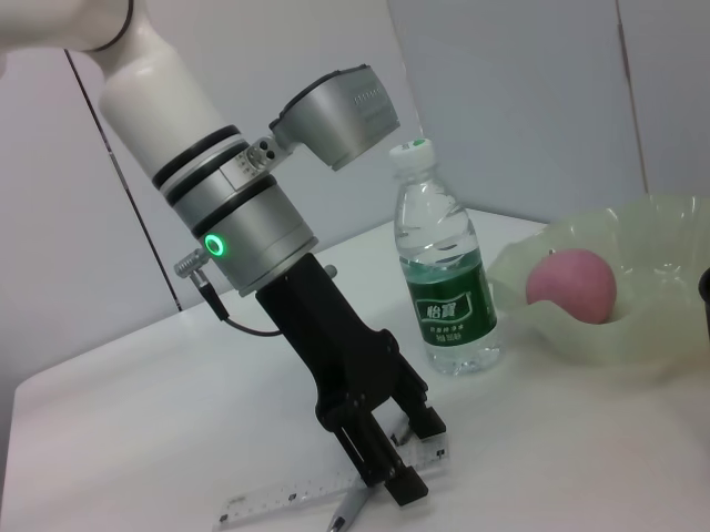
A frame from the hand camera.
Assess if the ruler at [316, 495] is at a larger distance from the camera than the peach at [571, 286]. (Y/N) N.
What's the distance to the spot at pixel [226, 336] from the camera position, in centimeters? 74.2 cm.
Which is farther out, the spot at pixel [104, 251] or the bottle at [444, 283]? The spot at pixel [104, 251].
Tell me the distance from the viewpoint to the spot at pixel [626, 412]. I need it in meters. 0.423 m.
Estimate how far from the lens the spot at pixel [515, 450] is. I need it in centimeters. 41.9 cm.
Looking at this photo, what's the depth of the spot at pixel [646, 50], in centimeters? 55.7 cm.
